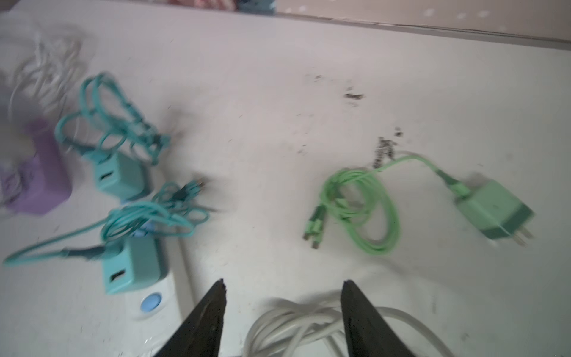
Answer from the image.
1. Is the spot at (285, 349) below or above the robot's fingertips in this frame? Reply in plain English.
In the frame, the spot at (285, 349) is below the robot's fingertips.
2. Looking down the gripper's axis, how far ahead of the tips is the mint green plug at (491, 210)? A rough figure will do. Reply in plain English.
Along where the gripper points, the separation between its tips and the mint green plug at (491, 210) is 0.11 m.
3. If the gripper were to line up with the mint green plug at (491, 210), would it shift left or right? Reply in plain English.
For alignment with the mint green plug at (491, 210), the direction of travel is right.
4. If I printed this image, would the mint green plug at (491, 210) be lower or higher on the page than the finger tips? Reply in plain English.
The mint green plug at (491, 210) is higher in the image.
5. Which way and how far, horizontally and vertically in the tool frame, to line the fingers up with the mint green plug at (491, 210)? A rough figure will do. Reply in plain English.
To line the gripper up with the mint green plug at (491, 210) in its own frame, it should move 0.21 m right and 0.03 m down.
